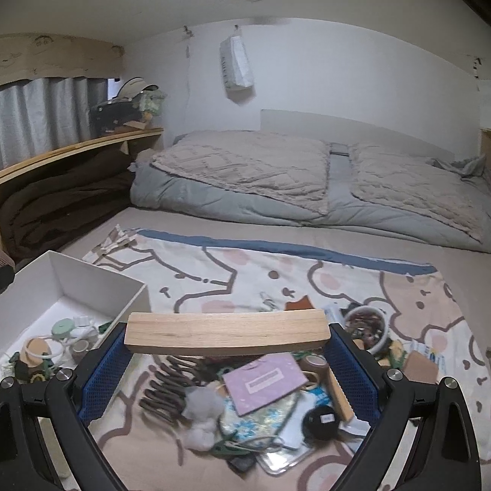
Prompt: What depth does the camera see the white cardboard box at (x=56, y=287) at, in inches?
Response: 15.9 inches

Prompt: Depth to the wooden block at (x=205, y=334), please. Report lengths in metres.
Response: 0.100 metres

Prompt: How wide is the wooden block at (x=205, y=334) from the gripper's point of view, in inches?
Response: 0.8 inches

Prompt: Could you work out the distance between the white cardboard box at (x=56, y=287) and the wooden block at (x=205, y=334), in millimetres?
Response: 475 millimetres

